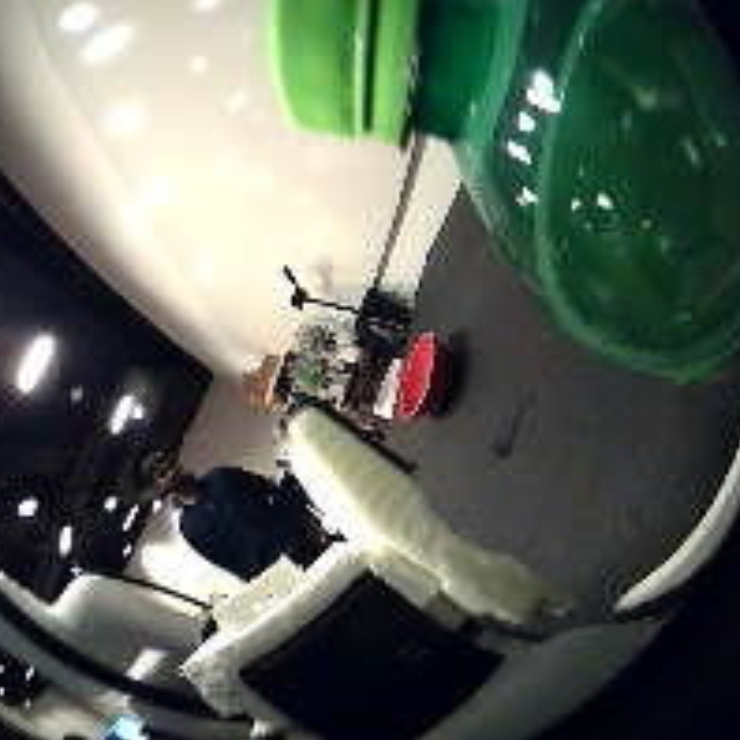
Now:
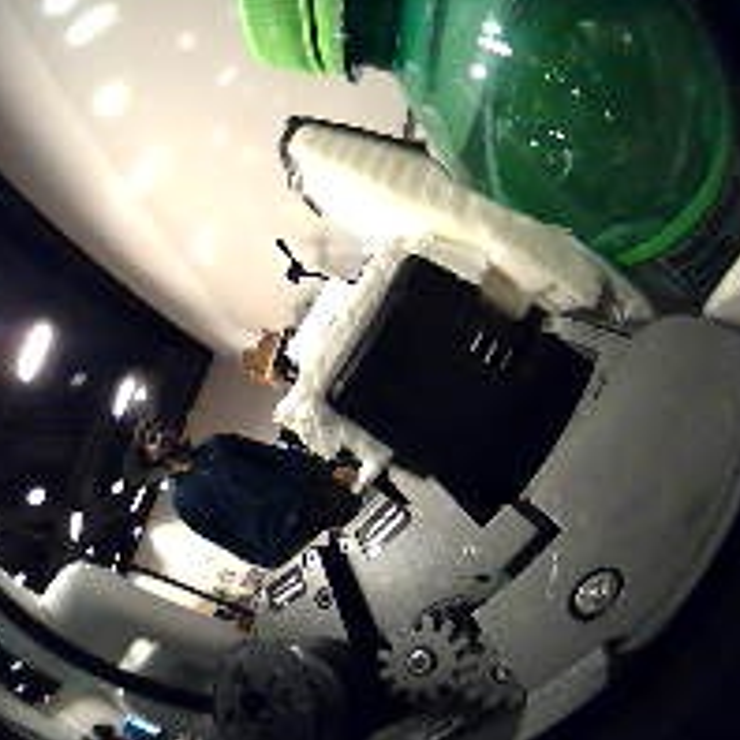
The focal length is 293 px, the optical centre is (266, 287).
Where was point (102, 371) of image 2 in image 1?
[101, 387]
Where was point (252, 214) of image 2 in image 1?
[257, 242]
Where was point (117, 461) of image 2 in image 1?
[112, 477]
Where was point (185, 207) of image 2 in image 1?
[191, 228]
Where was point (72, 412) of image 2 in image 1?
[70, 426]
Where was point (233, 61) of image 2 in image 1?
[245, 86]
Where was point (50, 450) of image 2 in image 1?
[46, 461]
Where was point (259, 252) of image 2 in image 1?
[262, 278]
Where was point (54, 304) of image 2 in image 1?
[56, 317]
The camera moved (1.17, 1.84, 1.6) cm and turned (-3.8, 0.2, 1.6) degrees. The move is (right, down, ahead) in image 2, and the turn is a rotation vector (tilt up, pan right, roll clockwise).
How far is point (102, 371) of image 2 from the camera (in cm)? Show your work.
Same point in image 1: (101, 387)
Lens distortion: too large to triangulate
Depth ~ 365.2 cm
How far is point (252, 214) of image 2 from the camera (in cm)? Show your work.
Same point in image 1: (257, 242)
Lens distortion: small
Without the rotation = (257, 242) rotated by (3.8, -0.2, -1.6) degrees = (254, 222)
Parallax in y = 222 - 214 = 8 px, too small to triangulate
Depth ~ 129.6 cm
